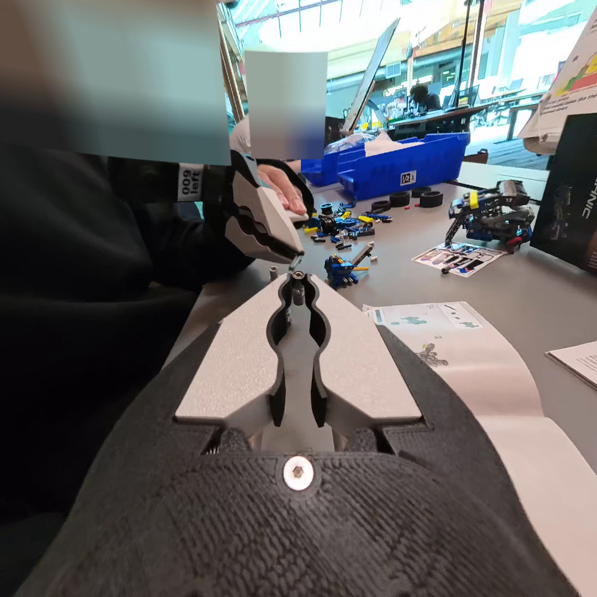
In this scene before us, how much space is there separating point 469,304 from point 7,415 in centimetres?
42.1

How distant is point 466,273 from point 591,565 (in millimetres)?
256

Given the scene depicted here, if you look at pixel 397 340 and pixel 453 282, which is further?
pixel 453 282

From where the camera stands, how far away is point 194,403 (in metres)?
0.066

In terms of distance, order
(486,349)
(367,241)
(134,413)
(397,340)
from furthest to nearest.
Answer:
(367,241)
(486,349)
(397,340)
(134,413)

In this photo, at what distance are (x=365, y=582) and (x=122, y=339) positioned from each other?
318mm

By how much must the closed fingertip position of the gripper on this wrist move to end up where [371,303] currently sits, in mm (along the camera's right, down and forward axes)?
(85, 20, 137)

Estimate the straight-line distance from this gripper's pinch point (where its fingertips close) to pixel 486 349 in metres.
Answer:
0.153

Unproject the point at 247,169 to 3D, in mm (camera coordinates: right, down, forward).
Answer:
(-41, -106, 206)

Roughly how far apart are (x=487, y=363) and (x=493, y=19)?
6.804 m

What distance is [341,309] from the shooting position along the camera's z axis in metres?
0.102

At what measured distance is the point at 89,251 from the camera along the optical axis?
10.63 inches

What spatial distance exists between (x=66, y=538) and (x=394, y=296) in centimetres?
29.6

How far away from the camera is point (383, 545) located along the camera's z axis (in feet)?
0.135

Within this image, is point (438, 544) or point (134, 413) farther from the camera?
point (134, 413)

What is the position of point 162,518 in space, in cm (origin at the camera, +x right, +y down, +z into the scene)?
(-2.4, 3.8, 4.4)

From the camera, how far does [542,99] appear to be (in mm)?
381

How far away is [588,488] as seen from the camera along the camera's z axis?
0.122 meters

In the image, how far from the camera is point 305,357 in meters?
0.239

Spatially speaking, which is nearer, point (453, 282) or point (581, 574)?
point (581, 574)

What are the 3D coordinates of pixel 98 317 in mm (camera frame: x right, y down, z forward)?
(-205, 20, 257)

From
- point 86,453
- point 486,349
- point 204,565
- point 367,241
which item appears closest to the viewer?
point 204,565

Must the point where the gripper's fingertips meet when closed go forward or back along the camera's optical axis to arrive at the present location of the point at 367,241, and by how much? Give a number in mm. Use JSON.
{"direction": "forward", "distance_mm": 289}

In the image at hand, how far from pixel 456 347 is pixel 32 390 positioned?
1.154 feet

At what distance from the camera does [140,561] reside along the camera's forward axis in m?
0.039

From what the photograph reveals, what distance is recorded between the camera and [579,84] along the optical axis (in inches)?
13.42

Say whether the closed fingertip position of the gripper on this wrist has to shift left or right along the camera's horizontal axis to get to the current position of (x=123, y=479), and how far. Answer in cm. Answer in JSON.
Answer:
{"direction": "left", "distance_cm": 3.6}
